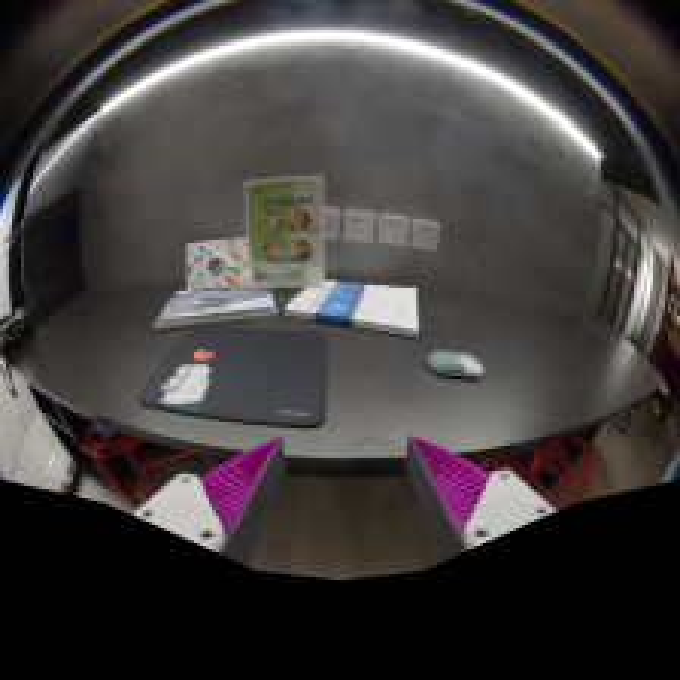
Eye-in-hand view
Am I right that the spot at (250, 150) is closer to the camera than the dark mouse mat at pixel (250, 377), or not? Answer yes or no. No
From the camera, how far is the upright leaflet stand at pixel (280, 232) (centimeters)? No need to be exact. About 66 cm
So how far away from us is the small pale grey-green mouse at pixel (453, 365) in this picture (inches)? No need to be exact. About 17 in
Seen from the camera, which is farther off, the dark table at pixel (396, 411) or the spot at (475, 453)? The dark table at pixel (396, 411)
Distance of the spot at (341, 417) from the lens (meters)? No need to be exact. About 0.34 m
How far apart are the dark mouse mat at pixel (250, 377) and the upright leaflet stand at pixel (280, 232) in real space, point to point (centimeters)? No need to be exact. About 43 cm
